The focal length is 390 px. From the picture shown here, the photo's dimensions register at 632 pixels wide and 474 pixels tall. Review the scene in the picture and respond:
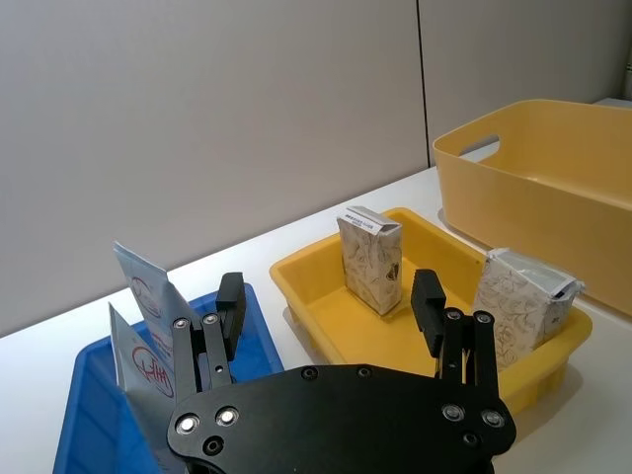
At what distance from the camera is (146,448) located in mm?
350

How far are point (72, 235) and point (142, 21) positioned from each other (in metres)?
0.275

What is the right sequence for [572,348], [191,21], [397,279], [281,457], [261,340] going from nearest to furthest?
[281,457] → [572,348] → [261,340] → [397,279] → [191,21]

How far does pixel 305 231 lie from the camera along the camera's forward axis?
62.4cm

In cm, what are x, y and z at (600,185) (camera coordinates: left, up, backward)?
(-36.5, 6.8, -49.0)

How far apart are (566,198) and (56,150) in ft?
1.785

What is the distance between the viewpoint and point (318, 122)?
23.39 inches

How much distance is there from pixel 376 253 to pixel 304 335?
12.9 cm

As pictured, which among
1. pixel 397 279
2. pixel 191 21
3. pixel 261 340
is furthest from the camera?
pixel 191 21

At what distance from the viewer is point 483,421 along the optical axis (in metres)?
0.112

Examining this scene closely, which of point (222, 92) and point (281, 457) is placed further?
point (222, 92)

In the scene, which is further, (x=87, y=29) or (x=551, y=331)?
(x=87, y=29)

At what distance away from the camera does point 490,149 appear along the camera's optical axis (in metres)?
0.761

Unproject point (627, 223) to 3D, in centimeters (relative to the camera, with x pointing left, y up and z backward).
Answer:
(-25.8, 1.2, -31.7)

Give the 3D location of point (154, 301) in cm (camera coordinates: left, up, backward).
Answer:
(12.3, -4.9, -29.7)

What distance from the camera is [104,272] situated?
533 mm

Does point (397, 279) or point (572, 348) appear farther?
point (397, 279)

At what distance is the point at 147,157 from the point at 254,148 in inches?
5.72

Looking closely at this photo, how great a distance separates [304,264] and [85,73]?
0.325 m

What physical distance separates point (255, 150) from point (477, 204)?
31.1cm

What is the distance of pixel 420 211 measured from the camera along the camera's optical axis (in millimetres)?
610

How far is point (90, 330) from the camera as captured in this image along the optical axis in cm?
50.7

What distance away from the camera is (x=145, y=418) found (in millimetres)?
227
